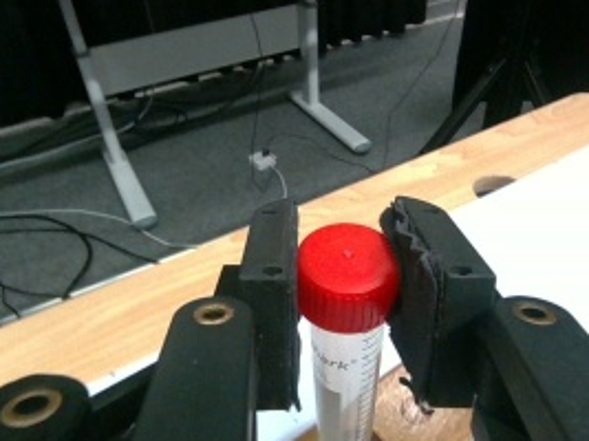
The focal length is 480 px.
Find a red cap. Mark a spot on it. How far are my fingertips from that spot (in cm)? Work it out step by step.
Where the fingertips would meet: at (340, 255), depth: about 11.4 cm
Red cap: at (347, 267), depth: about 8.9 cm
Forward = object depth - fingertip depth = 8.9 - 11.4 = -2.5 cm
Right of the fingertips: about -0.1 cm
Down from the fingertips: about 0.1 cm
Total distance = sqrt(forward^2 + right^2 + down^2) = sqrt((-2.5)^2 + (-0.1)^2 + 0.1^2) = 2.5 cm
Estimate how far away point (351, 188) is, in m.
0.447
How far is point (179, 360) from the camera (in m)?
0.062
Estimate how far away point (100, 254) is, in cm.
128.8
